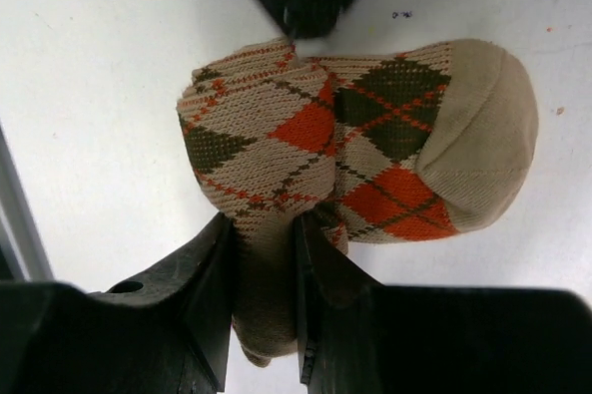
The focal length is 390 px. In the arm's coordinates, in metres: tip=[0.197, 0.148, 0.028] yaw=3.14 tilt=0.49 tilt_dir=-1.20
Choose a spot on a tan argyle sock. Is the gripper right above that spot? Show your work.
Tan argyle sock: pixel (408, 146)
Going straight down, the gripper lands at: (266, 215)
Offset right in the image ≈ 0.048 m
Offset up in the image ≈ 0.031 m
Image right, in the arm's axes = (cos(yaw), sin(yaw)) = (cos(3.14), sin(3.14)) = (-1.000, 0.002)
Image up, in the arm's axes = (-sin(yaw), cos(yaw)) = (-0.002, -1.000)
Move = offset right * image right + offset up * image up = 0.048 * (-1.000, 0.002) + 0.031 * (-0.002, -1.000) = (-0.048, -0.031) m
Goal = tip + move = (0.197, 0.148) + (-0.048, -0.031) = (0.149, 0.117) m
Distance to move = sqrt((-0.048)^2 + (-0.031)^2) = 0.057 m
Lined up (within 0.02 m)? 0.057 >= 0.02, so no
